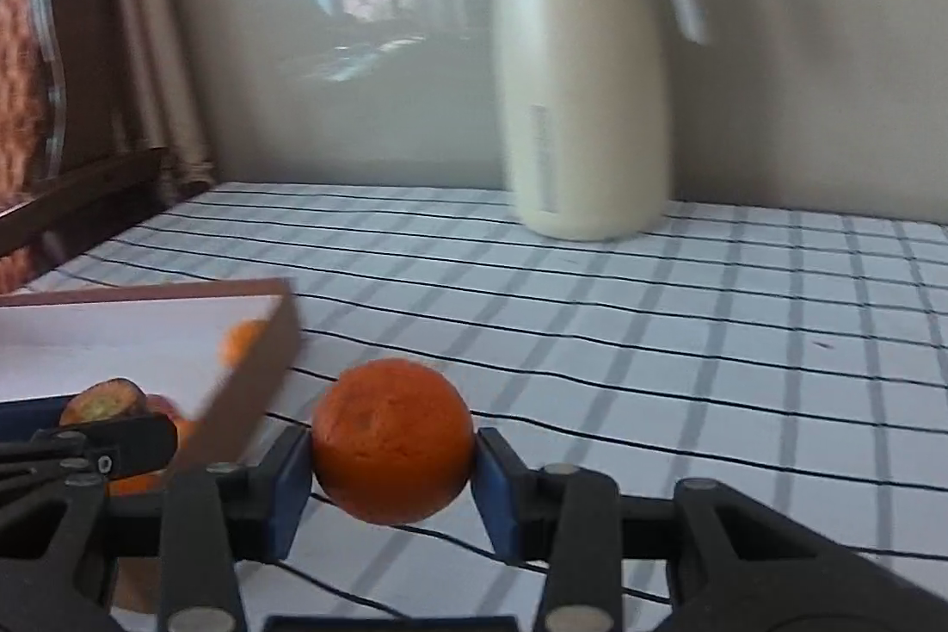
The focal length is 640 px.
(1) Which is horizontally closer to the image's right edge, the cream thermos jug or the orange @ x=390, y=429?
Solution: the cream thermos jug
(2) If the picture were rotated 90 degrees to the right, would the cream thermos jug sit below or above the orange @ x=390, y=429?
Solution: below
(3) With a dark bar growing down from the image's top, would the orange @ x=390, y=429 stay uncovered longer than the cream thermos jug?
Solution: yes
(4) If you index the photo as a matrix with rows counted from the top, does the cream thermos jug sit in an earlier row than the orange @ x=390, y=429?
Solution: yes
